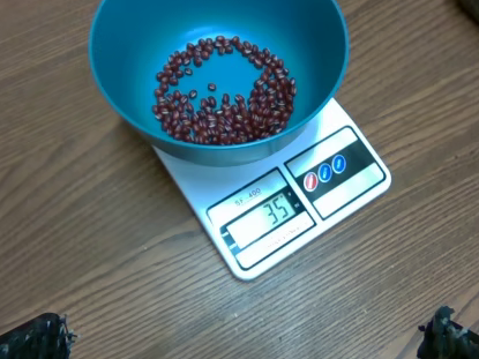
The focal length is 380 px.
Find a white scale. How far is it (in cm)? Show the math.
Position in the image: (268, 202)
Edge pixels: (199, 217), (352, 121)
Size in pixels = sqrt((352 - 199)**2 + (217 - 121)**2) = 181 px
Physical size ~ 15.1 cm
Distance from the camera = focal length * physical size / size in pixels = 380 * 15.1 / 181 = 31.7 cm
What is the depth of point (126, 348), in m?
0.272
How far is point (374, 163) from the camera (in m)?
0.309
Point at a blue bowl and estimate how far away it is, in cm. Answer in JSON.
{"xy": [148, 24], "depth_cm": 28.3}
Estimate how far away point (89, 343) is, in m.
0.272
